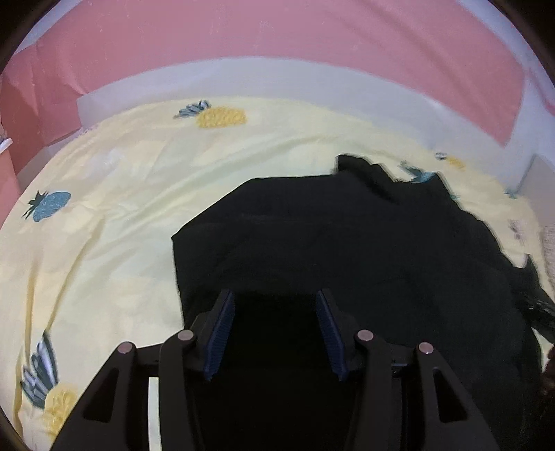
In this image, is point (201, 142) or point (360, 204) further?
point (201, 142)

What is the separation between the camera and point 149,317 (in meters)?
0.148

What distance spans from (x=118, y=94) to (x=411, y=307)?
817 mm

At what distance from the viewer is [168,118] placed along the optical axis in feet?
1.311

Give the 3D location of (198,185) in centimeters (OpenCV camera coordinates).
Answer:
(-10.3, -7.1, 27.0)

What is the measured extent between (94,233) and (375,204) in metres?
0.339

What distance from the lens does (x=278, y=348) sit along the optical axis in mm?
112

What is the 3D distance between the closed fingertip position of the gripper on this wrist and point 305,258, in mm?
39

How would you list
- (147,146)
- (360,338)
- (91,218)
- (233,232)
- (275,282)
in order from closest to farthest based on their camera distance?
(360,338) < (275,282) < (233,232) < (91,218) < (147,146)

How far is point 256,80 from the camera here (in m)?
0.437

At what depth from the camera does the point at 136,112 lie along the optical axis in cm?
42.6

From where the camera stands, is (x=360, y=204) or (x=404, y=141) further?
(x=404, y=141)

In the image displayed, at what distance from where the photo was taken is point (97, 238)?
0.191 meters

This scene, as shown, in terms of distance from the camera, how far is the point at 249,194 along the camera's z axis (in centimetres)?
20.6

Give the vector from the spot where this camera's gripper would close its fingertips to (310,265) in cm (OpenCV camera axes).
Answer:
(2.6, -1.5, 2.2)

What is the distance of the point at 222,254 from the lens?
15.5 cm

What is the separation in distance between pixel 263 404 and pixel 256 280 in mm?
79

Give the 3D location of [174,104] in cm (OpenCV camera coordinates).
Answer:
(-26.6, -35.5, 44.3)

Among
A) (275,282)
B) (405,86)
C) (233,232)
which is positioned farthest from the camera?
(405,86)

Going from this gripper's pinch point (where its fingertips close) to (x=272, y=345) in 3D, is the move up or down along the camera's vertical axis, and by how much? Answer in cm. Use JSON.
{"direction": "down", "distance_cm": 2.7}

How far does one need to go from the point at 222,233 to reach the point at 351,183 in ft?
0.561

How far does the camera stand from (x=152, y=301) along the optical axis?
0.518 feet

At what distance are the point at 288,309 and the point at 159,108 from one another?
59.1cm

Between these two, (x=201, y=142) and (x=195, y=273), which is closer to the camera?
(x=195, y=273)

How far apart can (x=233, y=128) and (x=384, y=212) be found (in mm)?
325

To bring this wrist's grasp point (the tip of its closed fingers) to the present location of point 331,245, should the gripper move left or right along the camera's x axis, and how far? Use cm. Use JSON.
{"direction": "right", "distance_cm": 4.5}

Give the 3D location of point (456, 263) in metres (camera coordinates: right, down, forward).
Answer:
(0.226, 0.031, 0.194)
